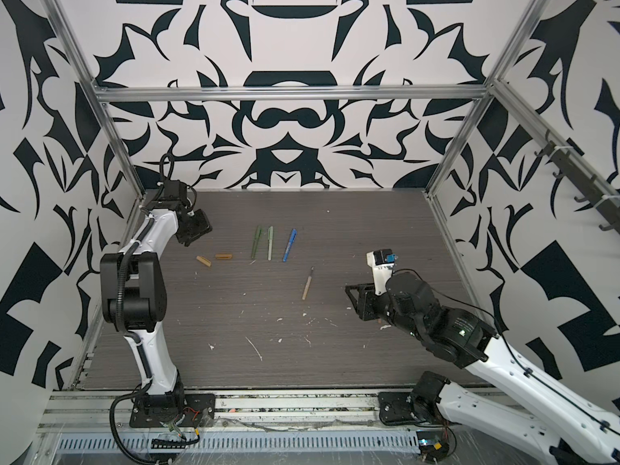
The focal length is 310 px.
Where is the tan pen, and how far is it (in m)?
(308, 280), 0.978 m
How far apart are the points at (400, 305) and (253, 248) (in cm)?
60.2
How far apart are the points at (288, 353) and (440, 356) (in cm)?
42.8
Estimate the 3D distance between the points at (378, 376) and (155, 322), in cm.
59.3
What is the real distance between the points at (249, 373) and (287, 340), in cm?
13.2
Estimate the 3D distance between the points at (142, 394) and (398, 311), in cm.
52.8
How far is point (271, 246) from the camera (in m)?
1.066
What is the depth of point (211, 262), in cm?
102.6
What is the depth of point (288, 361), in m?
0.830
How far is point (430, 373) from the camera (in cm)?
69.1
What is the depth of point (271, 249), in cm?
105.4
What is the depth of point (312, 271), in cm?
100.3
